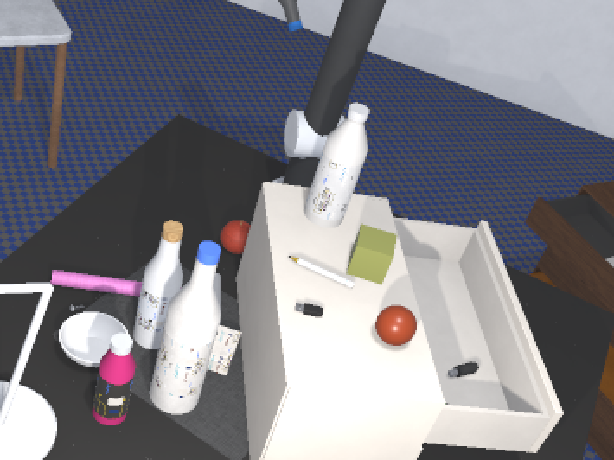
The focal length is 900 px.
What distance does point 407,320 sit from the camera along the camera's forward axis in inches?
48.53

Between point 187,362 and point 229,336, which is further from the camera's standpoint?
point 229,336

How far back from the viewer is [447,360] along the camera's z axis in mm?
1421

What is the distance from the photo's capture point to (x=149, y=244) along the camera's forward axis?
1626 millimetres

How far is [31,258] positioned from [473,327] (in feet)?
2.464

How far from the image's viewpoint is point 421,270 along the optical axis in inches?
62.28

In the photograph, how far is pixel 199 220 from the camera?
1717 mm

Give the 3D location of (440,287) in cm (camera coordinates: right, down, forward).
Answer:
(22.6, 10.0, 155.8)

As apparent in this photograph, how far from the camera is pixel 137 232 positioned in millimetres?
1644

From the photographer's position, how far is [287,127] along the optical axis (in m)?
1.731

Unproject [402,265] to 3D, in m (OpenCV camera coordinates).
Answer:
(0.146, 0.056, 1.412)

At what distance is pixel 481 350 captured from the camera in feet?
4.793

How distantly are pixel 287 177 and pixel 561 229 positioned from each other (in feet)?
3.087

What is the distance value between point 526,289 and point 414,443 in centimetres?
64.7

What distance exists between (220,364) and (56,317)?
0.278m
